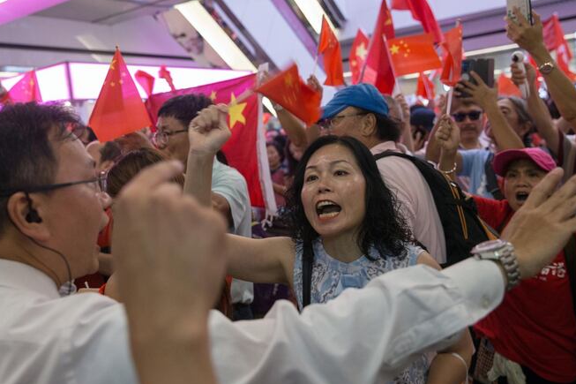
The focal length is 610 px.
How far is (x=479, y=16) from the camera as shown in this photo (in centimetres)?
1108

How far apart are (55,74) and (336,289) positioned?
6.35m

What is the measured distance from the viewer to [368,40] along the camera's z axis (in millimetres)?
5279

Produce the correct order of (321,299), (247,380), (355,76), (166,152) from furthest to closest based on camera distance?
(355,76) > (166,152) > (321,299) > (247,380)

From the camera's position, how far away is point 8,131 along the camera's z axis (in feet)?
3.69

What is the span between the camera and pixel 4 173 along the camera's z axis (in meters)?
1.09

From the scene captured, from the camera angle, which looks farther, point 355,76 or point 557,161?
point 355,76

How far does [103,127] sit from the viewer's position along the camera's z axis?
344 cm

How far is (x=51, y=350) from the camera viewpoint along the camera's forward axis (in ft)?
2.89

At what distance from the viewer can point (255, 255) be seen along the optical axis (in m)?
1.89

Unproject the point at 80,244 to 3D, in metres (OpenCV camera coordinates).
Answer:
(-0.41, 0.10, 1.19)

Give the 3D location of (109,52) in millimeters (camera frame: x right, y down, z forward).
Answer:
(-3312, -2590, 11093)

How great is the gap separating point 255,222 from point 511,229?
286cm

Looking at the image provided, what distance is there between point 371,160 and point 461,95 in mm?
2093

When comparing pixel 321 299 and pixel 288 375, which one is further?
pixel 321 299

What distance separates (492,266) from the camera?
1.03 metres

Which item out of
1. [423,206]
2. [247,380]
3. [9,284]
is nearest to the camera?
[247,380]

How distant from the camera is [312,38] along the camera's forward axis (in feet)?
36.0

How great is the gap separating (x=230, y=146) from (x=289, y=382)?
2.87m

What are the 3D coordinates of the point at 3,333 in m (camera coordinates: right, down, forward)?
(-0.44, 0.22, 0.92)

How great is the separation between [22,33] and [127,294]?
10364 mm

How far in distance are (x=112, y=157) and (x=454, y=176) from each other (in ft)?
7.04
